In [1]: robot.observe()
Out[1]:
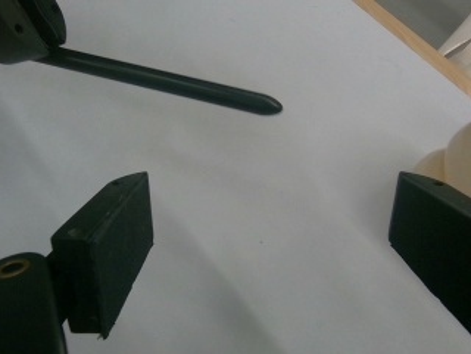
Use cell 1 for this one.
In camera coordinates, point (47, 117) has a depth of one hundred eighty-five millimetres.
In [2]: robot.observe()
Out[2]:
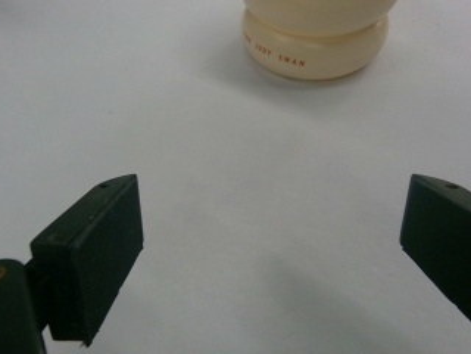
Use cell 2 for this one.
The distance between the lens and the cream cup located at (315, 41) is one hundred ninety-three millimetres.
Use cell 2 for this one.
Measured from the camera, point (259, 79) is two hundred twenty-eight millimetres away.
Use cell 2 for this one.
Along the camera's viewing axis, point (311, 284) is one hundred forty-six millimetres out.
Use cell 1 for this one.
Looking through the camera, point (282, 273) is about one hundred seventy-two millimetres away.
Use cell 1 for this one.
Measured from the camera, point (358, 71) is three hundred one millimetres away.
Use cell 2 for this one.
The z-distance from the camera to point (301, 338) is one hundred thirty-four millimetres.
